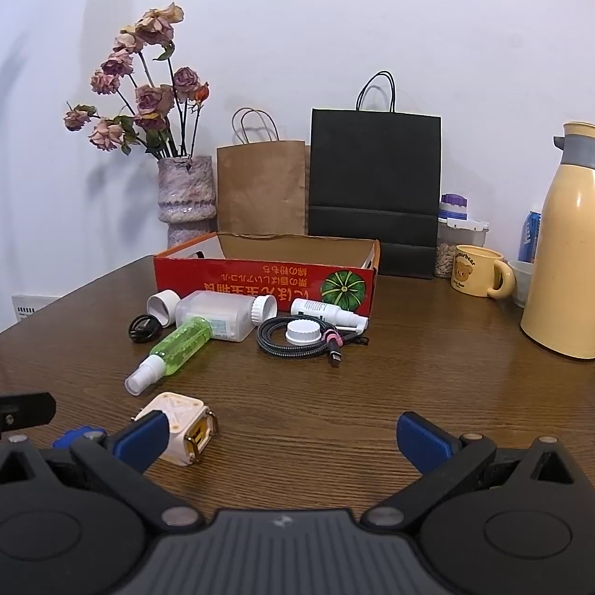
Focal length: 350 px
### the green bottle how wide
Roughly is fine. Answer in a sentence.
The green bottle measures 3 cm across.

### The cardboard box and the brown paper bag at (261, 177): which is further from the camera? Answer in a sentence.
For the cardboard box versus the brown paper bag at (261, 177), the deeper object is the brown paper bag.

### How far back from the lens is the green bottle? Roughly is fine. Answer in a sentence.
The green bottle is at a depth of 35 cm.

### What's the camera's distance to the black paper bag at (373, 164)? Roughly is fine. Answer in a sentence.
The depth at the black paper bag at (373, 164) is 60 cm.

